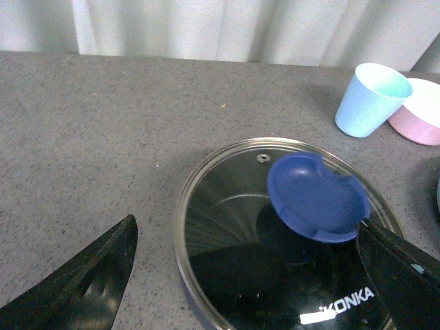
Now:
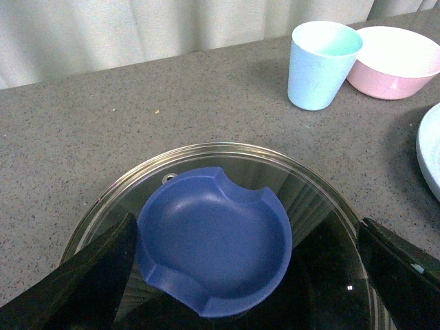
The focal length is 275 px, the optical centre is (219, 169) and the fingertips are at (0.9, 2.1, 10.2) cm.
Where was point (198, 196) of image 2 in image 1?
[304, 171]
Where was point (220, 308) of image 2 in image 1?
[325, 236]
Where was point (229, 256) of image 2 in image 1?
[323, 212]
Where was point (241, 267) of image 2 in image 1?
[331, 221]
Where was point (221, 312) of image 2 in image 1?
[325, 238]
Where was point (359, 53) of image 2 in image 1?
[407, 99]
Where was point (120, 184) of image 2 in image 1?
[217, 154]
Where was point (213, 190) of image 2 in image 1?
[313, 169]
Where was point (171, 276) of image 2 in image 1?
[290, 214]
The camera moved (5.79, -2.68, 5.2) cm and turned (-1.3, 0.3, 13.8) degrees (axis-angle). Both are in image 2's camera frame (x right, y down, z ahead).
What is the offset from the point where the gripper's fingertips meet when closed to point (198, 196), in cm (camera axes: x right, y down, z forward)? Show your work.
Same point in image 1: (304, 171)
Lens distortion: small
With the camera's turn undone = (304, 171) rotated by (1.3, -0.3, -13.8) degrees = (300, 145)
Shift in x = 300 - 198 = 102 px
Pixels from centre = 300 - 219 = 81 px
Depth = (focal length * move right - pixels from centre * move ahead) / shift = (275 * 5.79 - 81 * 5.2) / 102 = (1592.25 - 421.2) / 102 = 1171.05 / 102 = 11.5 cm
Right of the camera = (x - centre x) * depth / focal length = (198 - 219) * 11.5 / 275 = -0.9 cm
Down from the camera = (y - centre y) * depth / focal length = (196 - 169) * 11.5 / 275 = 1.1 cm
Offset = (right, down, depth) - fingertips = (-0.9, 1.1, 11.5) - (0.9, 2.1, 10.2) = (-1.8, -1.0, 1.3) cm
Between the fingers? no
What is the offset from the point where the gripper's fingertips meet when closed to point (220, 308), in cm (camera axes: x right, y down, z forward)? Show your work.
Same point in image 1: (325, 236)
Lens distortion: small
With the camera's turn undone = (325, 236) rotated by (1.3, -0.3, -13.8) degrees = (335, 203)
Shift in x = 335 - 220 = 115 px
Pixels from centre = 335 - 219 = 116 px
Depth = (focal length * move right - pixels from centre * move ahead) / shift = (275 * 5.79 - 116 * 5.2) / 115 = (1592.25 - 603.2) / 115 = 989.05 / 115 = 8.6 cm
Right of the camera = (x - centre x) * depth / focal length = (220 - 219) * 8.6 / 275 = 0.0 cm
Down from the camera = (y - centre y) * depth / focal length = (308 - 169) * 8.6 / 275 = 4.3 cm
Offset = (right, down, depth) - fingertips = (0.0, 4.3, 8.6) - (0.9, 2.1, 10.2) = (-0.9, 2.2, -1.6) cm
Between the fingers? maybe
